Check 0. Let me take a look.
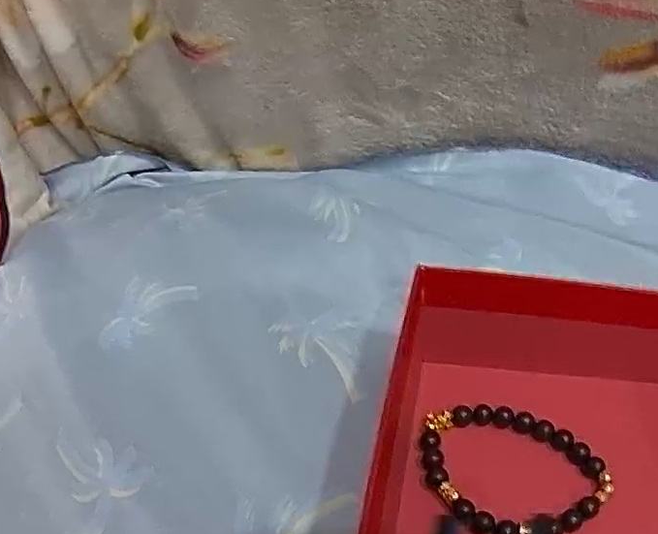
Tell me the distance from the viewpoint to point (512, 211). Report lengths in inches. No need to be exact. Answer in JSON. {"result_in": 12}
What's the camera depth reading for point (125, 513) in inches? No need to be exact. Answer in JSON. {"result_in": 8}
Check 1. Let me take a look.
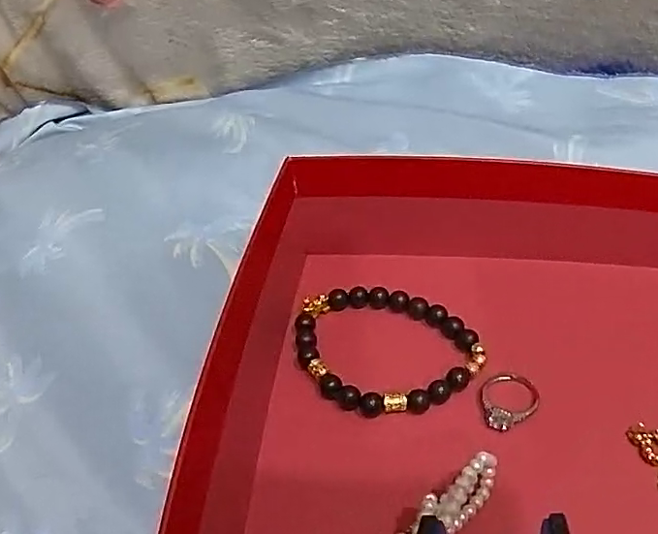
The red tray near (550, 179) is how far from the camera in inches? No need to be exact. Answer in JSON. {"result_in": 8}
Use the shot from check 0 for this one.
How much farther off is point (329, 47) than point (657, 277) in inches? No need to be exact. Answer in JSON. {"result_in": 4}
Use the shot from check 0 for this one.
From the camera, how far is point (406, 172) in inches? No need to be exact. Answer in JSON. {"result_in": 14}
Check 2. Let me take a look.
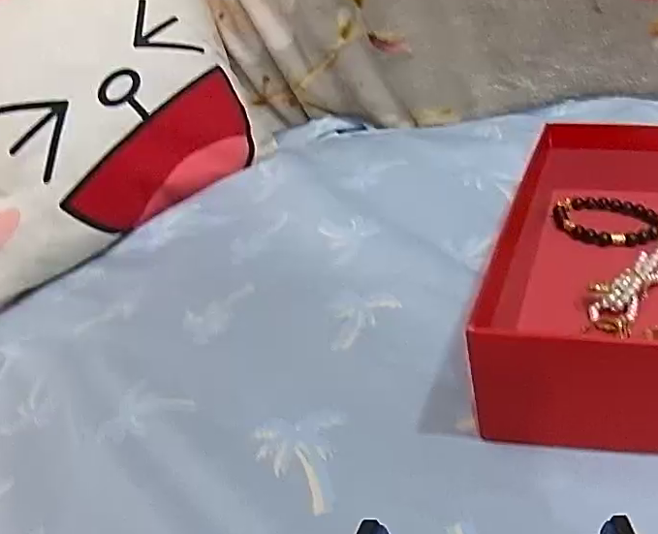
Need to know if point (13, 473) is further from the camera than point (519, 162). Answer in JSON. {"result": false}
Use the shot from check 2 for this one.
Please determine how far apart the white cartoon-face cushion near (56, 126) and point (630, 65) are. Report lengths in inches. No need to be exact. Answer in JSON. {"result_in": 19}
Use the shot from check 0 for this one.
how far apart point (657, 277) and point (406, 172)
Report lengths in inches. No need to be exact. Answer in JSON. {"result_in": 6}
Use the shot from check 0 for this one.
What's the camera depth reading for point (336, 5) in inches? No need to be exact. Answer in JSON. {"result_in": 12}
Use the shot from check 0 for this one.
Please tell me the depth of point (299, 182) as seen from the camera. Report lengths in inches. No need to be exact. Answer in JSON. {"result_in": 14}
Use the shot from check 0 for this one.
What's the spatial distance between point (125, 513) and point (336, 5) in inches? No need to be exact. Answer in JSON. {"result_in": 10}
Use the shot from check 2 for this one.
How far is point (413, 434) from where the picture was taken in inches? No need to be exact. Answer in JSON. {"result_in": 8}
